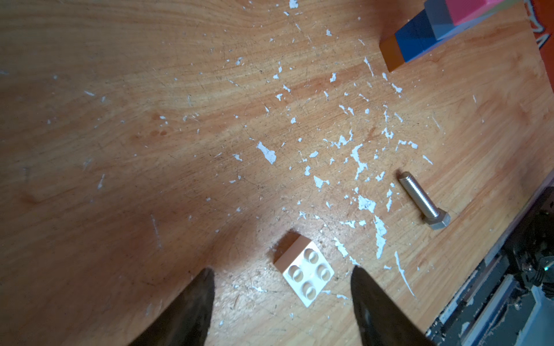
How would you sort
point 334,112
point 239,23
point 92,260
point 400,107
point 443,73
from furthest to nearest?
1. point 443,73
2. point 400,107
3. point 334,112
4. point 239,23
5. point 92,260

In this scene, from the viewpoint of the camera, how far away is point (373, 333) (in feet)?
0.255

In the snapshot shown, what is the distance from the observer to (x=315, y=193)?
0.571ft

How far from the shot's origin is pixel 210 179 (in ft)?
0.469

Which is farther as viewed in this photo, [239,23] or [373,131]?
[373,131]

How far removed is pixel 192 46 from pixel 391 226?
24.0cm

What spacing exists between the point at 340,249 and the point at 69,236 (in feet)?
0.628

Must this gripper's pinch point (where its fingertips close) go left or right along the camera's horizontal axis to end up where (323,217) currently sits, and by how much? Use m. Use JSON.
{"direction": "right", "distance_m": 0.039}

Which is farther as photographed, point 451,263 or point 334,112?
point 451,263

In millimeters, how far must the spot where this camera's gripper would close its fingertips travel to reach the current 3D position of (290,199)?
74

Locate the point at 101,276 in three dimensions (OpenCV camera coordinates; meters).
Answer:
(-0.107, 0.061, 0.116)

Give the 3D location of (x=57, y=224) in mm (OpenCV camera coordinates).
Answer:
(-127, 31, 111)

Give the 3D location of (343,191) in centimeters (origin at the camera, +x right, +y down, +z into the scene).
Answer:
(6.1, 2.2, 18.5)

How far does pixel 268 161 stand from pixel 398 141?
0.156m

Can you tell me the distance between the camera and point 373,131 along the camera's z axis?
207 mm

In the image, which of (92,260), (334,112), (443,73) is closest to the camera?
(92,260)

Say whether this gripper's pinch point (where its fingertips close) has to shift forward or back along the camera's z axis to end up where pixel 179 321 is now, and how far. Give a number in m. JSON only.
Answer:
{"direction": "back", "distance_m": 0.030}

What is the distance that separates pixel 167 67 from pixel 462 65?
0.384 metres

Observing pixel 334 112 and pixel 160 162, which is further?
pixel 334 112

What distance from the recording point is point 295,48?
7.13 inches

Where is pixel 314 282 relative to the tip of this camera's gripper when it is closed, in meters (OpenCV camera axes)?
(0.026, 0.030, 0.049)

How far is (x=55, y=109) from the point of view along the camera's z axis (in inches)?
4.54

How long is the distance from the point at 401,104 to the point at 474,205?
0.557 ft

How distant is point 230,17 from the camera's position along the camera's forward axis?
161mm

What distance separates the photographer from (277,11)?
0.585 feet

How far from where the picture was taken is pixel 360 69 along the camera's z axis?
209 mm

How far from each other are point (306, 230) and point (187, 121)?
0.125 meters
